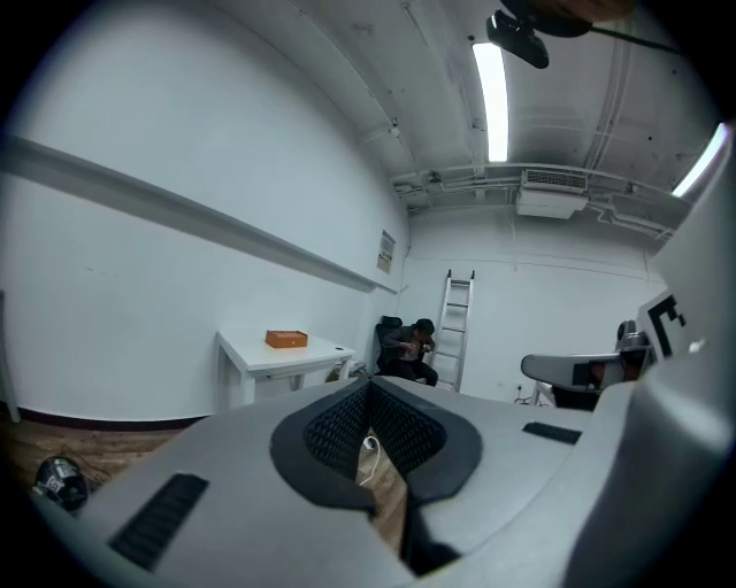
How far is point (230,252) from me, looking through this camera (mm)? I'd say 1023 mm.
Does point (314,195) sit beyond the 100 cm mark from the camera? yes
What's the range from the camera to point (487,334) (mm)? 2249 mm or so.
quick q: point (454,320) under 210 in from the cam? yes
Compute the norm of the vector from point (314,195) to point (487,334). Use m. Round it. That's roughly 2.82 m.
